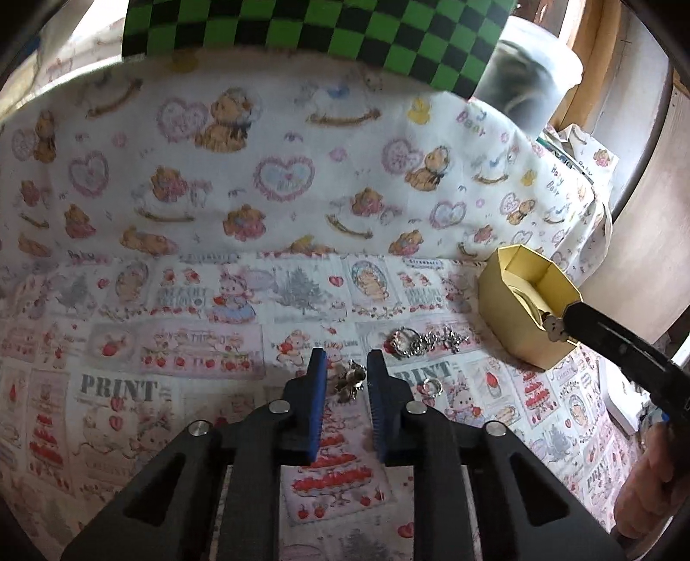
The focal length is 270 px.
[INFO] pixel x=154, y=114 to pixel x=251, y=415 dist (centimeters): 14.6
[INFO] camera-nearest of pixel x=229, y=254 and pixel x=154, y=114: pixel x=154, y=114
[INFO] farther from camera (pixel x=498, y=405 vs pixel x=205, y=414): pixel x=498, y=405
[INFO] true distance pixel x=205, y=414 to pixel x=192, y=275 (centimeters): 9.0
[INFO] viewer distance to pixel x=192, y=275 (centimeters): 15.3
